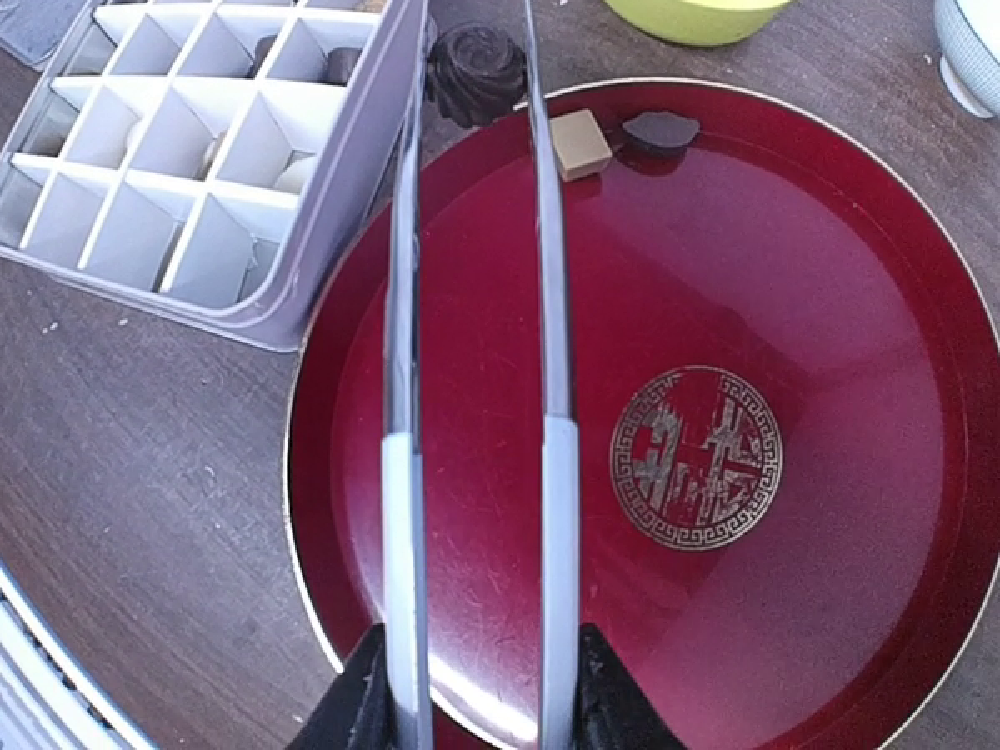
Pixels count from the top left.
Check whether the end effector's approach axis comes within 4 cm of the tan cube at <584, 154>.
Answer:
No
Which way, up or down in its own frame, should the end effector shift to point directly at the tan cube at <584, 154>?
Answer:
up
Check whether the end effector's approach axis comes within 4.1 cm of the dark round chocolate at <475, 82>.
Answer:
No
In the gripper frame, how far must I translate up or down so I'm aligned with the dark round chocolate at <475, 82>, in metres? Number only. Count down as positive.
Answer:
-0.093
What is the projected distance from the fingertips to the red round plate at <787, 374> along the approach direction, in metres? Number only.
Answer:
0.118
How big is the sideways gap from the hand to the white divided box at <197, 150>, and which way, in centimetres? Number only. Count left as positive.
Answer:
13.0
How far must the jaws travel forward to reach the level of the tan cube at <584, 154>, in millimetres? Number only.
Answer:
157
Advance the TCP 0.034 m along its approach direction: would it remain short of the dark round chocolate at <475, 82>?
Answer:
Yes
